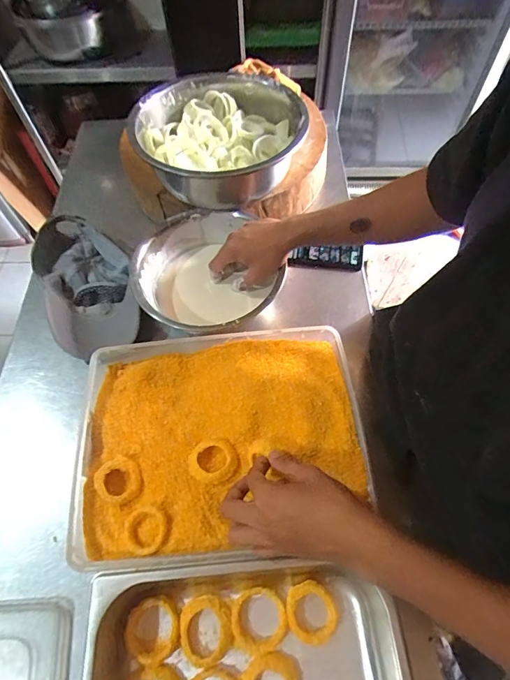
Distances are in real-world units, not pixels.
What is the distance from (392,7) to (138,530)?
1.620 metres

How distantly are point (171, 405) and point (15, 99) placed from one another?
4.100 ft

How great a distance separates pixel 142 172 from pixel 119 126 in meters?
0.290

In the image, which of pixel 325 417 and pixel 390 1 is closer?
pixel 325 417

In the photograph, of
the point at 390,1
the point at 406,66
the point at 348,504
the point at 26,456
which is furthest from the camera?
the point at 406,66

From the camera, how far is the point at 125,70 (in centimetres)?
134.5

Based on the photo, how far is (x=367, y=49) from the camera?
1.340 meters

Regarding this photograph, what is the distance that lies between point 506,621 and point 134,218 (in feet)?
2.387

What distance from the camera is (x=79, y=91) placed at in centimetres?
141.5

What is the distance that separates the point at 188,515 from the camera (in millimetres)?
473

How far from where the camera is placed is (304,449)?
496mm

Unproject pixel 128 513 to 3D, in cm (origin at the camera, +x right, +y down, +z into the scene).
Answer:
(-15.3, 21.1, 48.1)

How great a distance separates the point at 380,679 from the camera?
0.434m

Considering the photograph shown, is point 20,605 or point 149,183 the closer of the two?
point 20,605

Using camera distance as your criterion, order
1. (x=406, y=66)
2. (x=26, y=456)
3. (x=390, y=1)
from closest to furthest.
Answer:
(x=26, y=456), (x=390, y=1), (x=406, y=66)

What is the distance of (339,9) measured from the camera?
118.6 cm

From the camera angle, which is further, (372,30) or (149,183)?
(372,30)

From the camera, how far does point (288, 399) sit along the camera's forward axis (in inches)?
20.60

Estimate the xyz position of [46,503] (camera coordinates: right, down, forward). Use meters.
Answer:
(-0.281, 0.220, 0.533)

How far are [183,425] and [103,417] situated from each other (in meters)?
0.112

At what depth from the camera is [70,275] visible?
0.669 m

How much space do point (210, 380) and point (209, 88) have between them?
0.533 meters

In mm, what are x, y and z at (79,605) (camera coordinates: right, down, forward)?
(-207, 315, 469)
